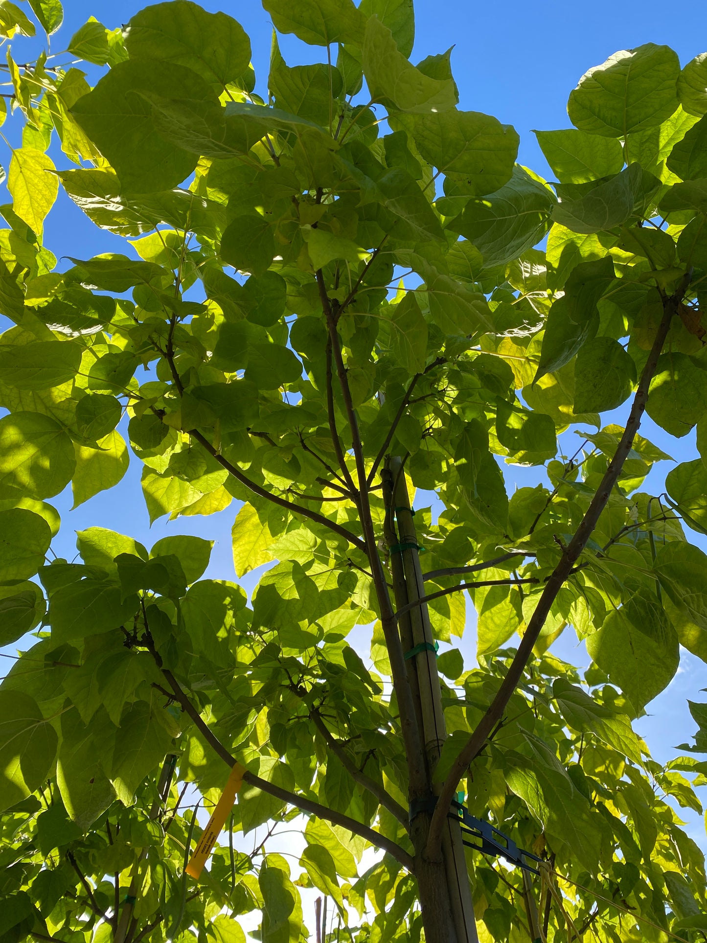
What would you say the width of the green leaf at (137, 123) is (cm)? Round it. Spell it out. Eighteen centimetres
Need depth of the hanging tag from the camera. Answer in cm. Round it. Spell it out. One hundred fifty-eight centimetres
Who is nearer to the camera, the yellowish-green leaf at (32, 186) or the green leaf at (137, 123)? The green leaf
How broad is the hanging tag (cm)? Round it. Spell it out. Three centimetres
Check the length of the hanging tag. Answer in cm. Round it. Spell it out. Twenty-one centimetres
